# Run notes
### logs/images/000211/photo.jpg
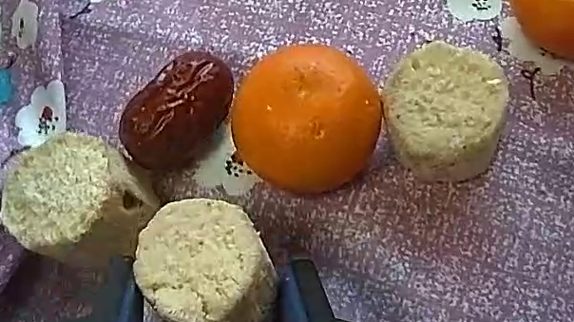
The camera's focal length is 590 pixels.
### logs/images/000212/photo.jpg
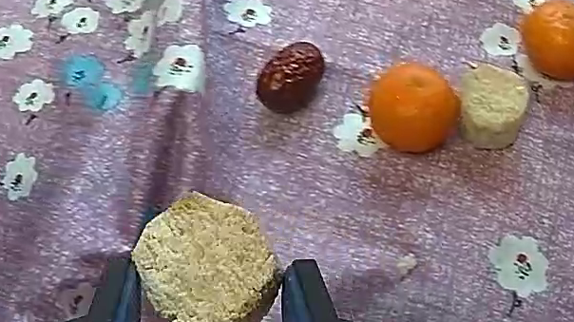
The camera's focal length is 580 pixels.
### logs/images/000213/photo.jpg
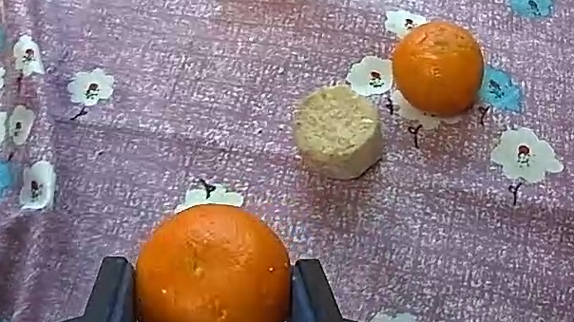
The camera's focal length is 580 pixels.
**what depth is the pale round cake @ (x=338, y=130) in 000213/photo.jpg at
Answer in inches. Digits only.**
7.6

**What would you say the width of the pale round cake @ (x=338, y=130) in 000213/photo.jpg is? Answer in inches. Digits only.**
1.2

